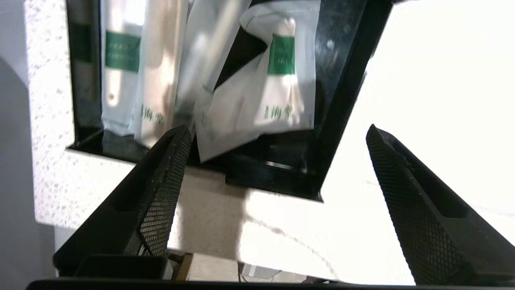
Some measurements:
the green square located at (122, 43) depth value: 19 cm
